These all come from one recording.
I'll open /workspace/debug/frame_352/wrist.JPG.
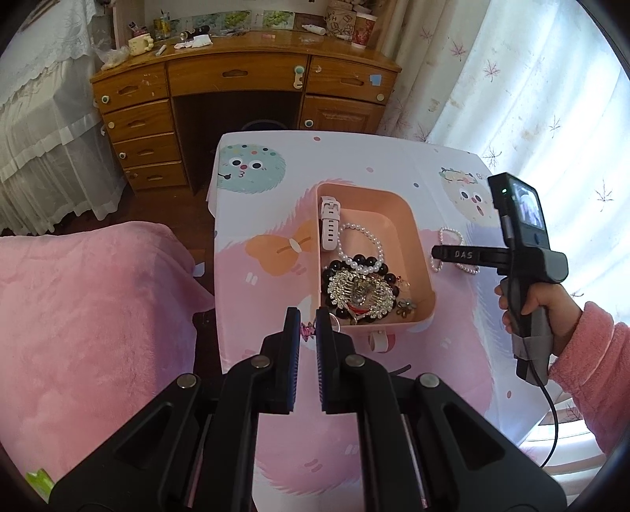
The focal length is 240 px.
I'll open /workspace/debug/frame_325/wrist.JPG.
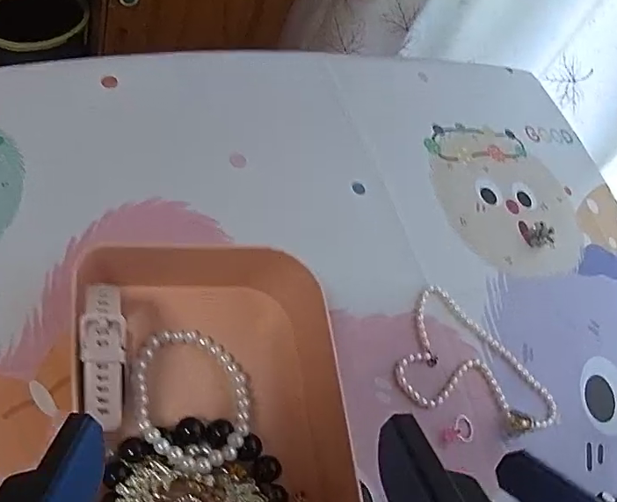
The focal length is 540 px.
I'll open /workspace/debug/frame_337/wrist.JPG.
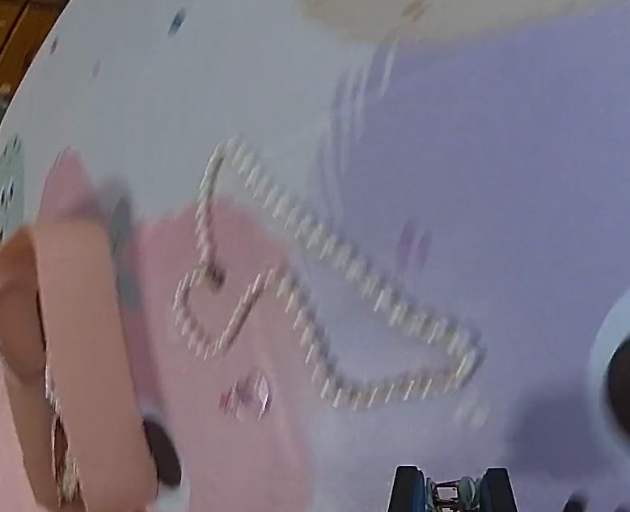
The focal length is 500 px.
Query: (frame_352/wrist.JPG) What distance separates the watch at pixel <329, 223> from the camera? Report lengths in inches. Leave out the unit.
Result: 10.2
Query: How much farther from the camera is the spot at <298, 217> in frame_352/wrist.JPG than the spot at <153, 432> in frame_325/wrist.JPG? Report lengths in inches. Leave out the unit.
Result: 3.1
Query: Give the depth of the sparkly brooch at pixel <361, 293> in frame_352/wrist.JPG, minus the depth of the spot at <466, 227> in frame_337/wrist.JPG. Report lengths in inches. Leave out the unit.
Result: 4.4
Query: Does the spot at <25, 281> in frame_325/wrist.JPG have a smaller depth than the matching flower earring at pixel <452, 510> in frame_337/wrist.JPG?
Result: no
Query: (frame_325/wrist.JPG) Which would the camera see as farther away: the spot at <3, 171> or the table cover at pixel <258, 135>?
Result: table cover at pixel <258, 135>
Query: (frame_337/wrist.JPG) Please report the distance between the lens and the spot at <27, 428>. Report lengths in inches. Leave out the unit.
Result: 12.0
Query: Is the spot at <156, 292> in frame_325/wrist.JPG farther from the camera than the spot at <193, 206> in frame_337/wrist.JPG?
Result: yes
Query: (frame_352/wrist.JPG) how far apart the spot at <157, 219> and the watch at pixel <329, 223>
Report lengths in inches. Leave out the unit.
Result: 42.1
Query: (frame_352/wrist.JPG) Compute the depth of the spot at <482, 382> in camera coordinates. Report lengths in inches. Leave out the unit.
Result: 9.2
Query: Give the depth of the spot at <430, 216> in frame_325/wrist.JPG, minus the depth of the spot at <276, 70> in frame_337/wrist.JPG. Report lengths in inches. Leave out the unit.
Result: 9.1
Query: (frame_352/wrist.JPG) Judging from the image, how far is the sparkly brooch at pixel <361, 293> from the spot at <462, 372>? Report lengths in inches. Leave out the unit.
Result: 7.5
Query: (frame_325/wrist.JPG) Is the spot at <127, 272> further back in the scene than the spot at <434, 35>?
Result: no
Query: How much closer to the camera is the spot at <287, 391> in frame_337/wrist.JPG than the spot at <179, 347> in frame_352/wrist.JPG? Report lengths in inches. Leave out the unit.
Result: 10.3
